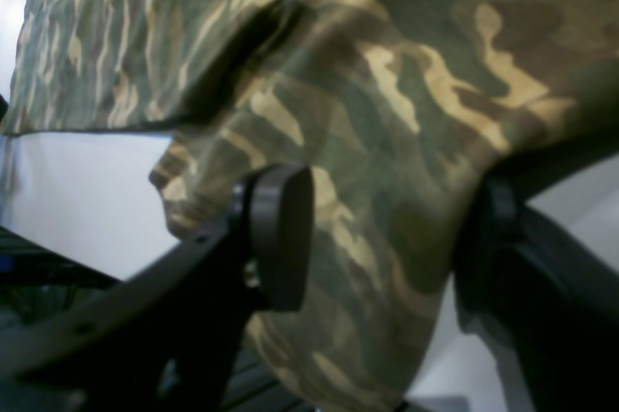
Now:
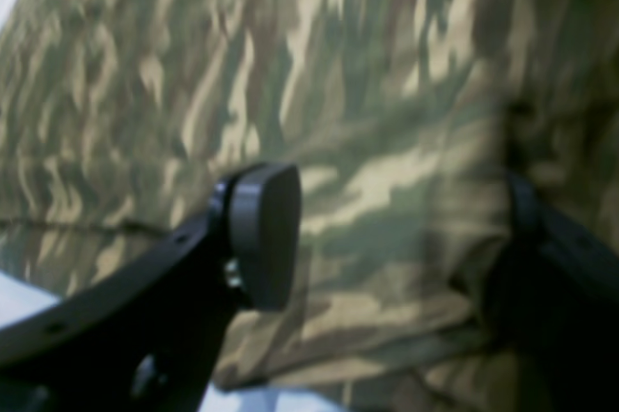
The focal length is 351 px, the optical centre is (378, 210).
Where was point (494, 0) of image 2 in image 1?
out of view
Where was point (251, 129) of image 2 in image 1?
out of view
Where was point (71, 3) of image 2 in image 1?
out of view
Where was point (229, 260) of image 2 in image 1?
on the gripper
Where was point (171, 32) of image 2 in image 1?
out of view
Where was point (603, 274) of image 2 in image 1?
on the gripper
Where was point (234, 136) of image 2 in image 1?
out of view
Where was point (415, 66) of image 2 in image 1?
out of view
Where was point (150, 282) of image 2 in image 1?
on the gripper
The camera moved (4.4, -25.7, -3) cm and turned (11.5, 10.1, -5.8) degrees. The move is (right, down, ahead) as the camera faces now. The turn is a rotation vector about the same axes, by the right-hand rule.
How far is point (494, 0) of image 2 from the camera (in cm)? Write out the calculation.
In image 1: out of view, so can't triangulate
Estimated depth ≈ 17.3 cm
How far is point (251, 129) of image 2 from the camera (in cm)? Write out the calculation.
In image 1: out of view, so can't triangulate
Estimated depth ≈ 21.1 cm
